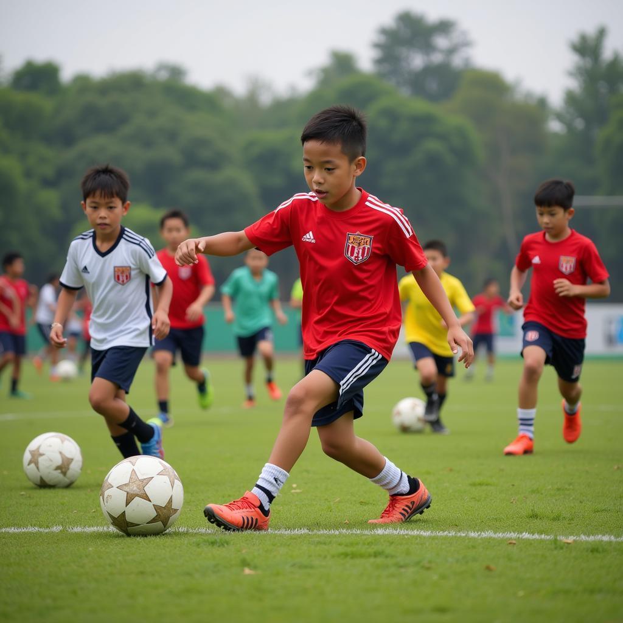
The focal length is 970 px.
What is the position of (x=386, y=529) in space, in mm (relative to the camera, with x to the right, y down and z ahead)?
(405, 1183, 5262)

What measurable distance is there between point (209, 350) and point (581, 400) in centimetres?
2385

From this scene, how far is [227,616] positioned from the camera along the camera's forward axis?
3498 mm

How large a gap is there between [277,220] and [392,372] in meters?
23.5

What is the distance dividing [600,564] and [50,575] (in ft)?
7.91

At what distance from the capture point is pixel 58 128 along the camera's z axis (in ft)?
195

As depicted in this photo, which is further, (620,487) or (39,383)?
(39,383)

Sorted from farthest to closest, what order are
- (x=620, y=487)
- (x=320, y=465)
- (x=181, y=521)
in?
(x=320, y=465), (x=620, y=487), (x=181, y=521)

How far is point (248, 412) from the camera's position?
568 inches

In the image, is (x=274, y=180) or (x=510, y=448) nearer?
(x=510, y=448)

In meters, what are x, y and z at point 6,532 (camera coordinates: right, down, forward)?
(-1.66, 1.21, 5.28)

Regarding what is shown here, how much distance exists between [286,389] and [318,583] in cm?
1648

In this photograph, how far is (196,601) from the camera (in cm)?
370

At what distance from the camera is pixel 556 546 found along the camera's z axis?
4672mm

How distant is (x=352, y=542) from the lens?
15.7 feet

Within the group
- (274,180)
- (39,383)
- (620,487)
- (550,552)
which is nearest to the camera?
(550,552)

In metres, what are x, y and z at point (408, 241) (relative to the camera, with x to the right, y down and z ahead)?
(0.54, -0.39, 5.39)

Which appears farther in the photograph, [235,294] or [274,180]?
[274,180]

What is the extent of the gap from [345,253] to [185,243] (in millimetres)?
882

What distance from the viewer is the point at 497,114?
7319cm

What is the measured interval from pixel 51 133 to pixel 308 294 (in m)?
57.4

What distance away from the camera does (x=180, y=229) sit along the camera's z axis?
10.8 metres

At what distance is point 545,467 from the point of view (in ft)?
26.3
